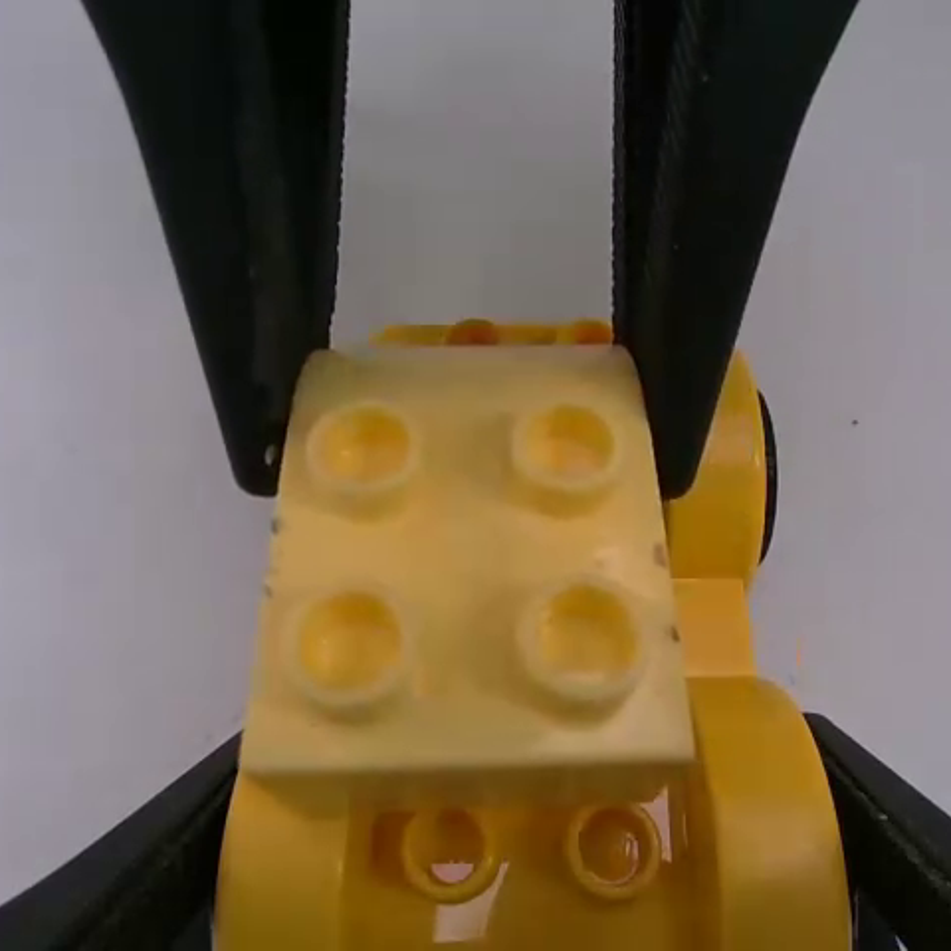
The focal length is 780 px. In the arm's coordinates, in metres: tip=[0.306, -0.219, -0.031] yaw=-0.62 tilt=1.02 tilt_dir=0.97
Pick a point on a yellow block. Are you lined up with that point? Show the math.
Yellow block: pixel (468, 644)
Where the gripper would land if lowered straight down: (532, 763)
Gap right in the picture ≈ -0.003 m
Gap up in the picture ≈ 0.000 m
Picture right, in the arm's axes = (cos(yaw), sin(yaw)) = (cos(-0.62), sin(-0.62)) = (0.814, -0.581)
Picture up, in the arm's axes = (-sin(yaw), cos(yaw)) = (0.581, 0.814)
Move = gap right · picture right + gap up · picture up = -0.003 · (0.814, -0.581) + 0.000 · (0.581, 0.814) = (-0.002, 0.002) m
Target = tip + move = (0.306, -0.219) + (-0.002, 0.002) = (0.304, -0.217) m
Distance to move = √((-0.002)² + 0.002²) = 0.003 m
Lined up (within 0.02 m)? 0.003 < 0.02, so yes
